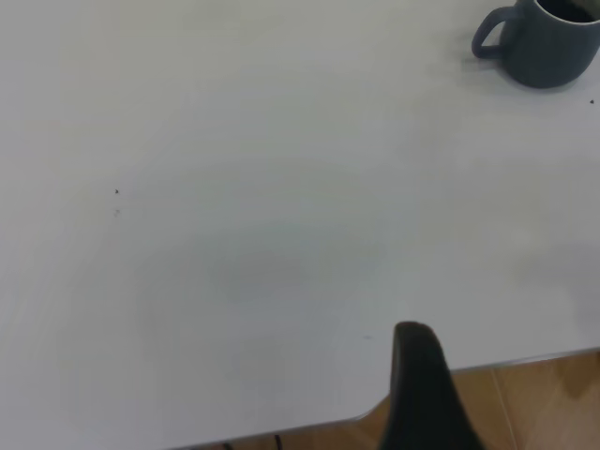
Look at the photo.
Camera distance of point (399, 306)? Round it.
19 inches
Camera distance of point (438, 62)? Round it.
24 inches
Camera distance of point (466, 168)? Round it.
22 inches
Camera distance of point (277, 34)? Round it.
25 inches
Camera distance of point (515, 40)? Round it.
22 inches
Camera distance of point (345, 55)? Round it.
24 inches
